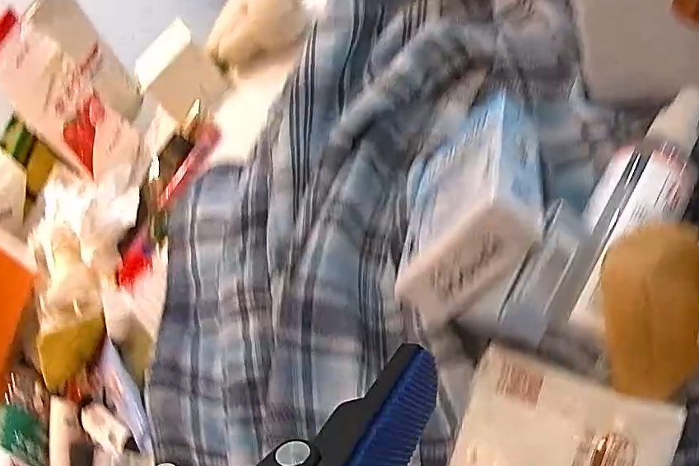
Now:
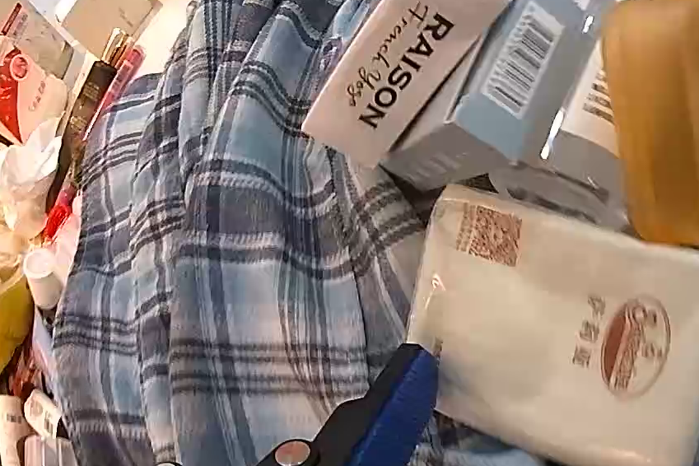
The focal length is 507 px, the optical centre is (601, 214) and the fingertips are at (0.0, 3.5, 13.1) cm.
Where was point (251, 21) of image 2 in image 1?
[333, 157]
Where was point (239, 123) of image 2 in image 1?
[329, 249]
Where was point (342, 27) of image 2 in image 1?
[414, 188]
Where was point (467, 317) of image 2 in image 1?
[499, 434]
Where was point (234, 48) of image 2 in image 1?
[319, 178]
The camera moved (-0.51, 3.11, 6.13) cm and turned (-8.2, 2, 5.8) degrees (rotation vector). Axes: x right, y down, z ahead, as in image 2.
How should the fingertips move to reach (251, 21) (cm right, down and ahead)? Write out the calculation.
Same point in image 1: (333, 157)
Lens distortion: too large to triangulate
Depth: about 15.6 cm
Right of the camera: about -14.0 cm
Down from the camera: about -7.7 cm
Offset = (right, down, depth) - fingertips = (-14.0, -7.7, 15.6) - (0.0, 3.5, 13.1) = (-14.0, -11.2, 2.5) cm
Is that point where the fingertips would close? no
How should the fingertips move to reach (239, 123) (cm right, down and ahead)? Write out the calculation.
Same point in image 1: (329, 249)
Lens distortion: too large to triangulate
Depth: about 13.8 cm
Right of the camera: about -12.3 cm
Down from the camera: about -3.1 cm
Offset = (right, down, depth) - fingertips = (-12.3, -3.1, 13.8) - (0.0, 3.5, 13.1) = (-12.3, -6.6, 0.7) cm
Is that point where the fingertips would close? no
